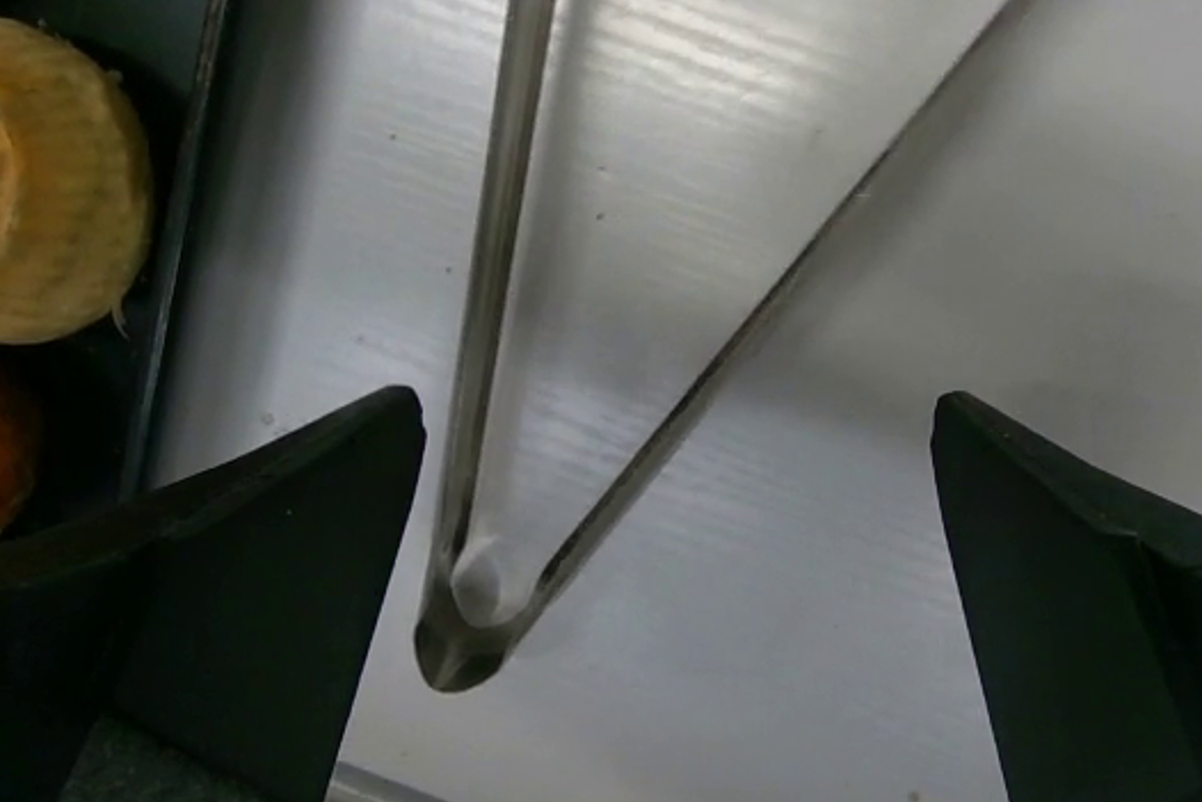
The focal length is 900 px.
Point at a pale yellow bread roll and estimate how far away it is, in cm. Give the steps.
Position in the image: (55, 199)
Edge pixels: (54, 39), (54, 339)
Size in the image = 339 − 39 = 300 px
Physical size ≈ 6.2 cm
Depth = focal length × physical size ÷ size in the image = 900 × 6.2 ÷ 300 = 18.6 cm
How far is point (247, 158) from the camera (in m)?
0.201
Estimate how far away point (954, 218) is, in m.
0.182
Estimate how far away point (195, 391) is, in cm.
21.4
